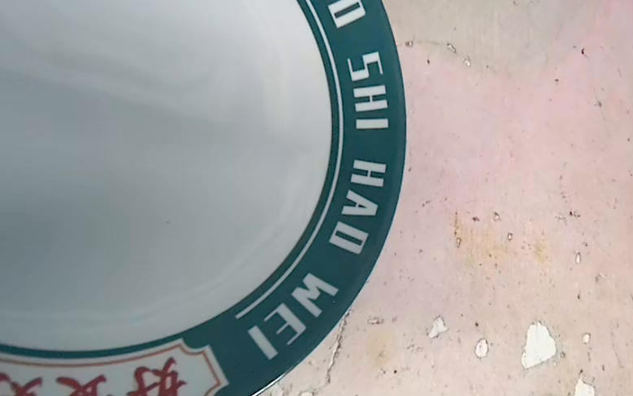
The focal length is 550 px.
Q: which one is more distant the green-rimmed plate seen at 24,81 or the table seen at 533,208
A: The table
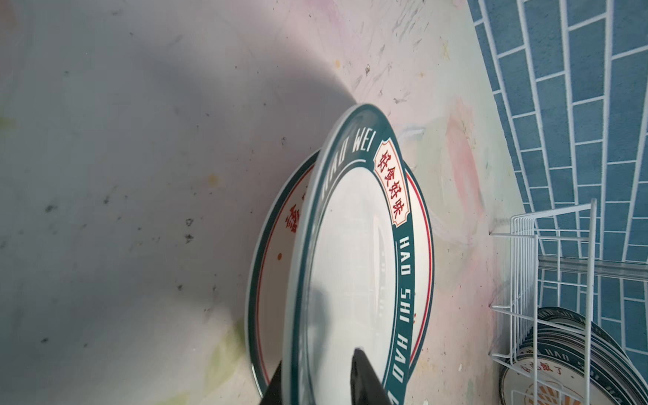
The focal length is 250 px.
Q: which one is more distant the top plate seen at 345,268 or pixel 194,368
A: The top plate seen at 345,268
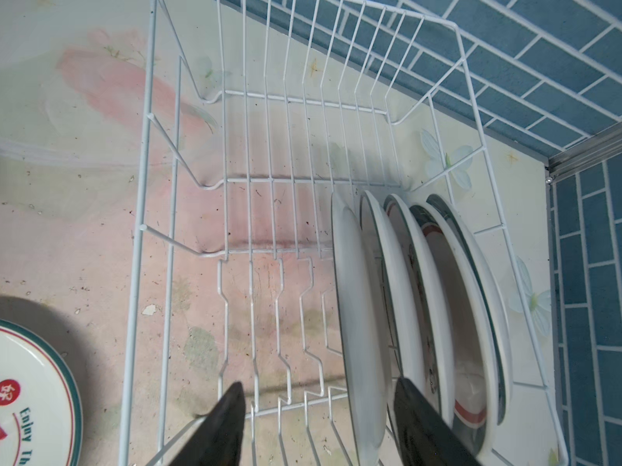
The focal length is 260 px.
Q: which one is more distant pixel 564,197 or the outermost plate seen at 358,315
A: Pixel 564,197
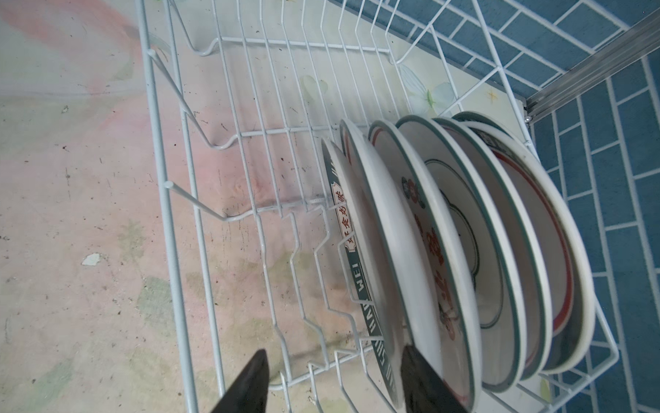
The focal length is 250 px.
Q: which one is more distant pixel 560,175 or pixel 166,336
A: Pixel 560,175
